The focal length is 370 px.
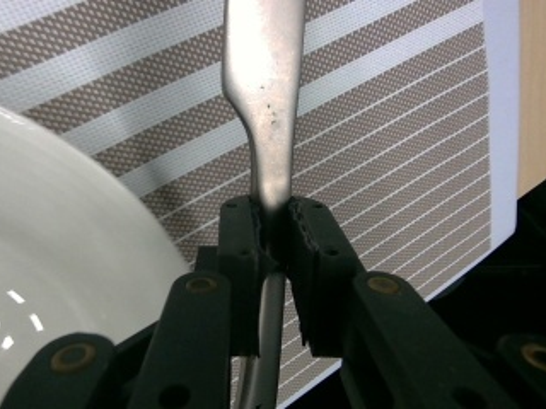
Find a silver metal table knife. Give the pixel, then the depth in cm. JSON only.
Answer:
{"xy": [265, 84], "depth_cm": 7.8}

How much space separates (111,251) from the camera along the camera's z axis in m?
0.111

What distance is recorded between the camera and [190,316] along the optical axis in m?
0.060

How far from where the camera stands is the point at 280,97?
0.262ft

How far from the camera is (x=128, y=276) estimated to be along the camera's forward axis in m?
0.116

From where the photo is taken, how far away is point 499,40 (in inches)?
7.99

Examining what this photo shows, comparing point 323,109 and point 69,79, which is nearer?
point 69,79

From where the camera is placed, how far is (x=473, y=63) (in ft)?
0.655

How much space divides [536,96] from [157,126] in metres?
0.257

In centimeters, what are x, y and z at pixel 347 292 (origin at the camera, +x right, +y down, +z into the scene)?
(1.4, 1.7, 7.3)

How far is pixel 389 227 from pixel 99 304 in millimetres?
154

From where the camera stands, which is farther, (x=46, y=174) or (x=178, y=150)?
(x=178, y=150)

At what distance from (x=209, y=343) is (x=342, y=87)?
141 millimetres

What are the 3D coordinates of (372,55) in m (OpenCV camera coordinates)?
(0.044, -0.067, 0.170)

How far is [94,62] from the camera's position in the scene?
4.70 inches

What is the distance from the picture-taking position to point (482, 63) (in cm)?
20.3

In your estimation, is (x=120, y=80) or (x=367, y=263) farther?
(x=367, y=263)

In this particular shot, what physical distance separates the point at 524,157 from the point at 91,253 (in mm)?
297
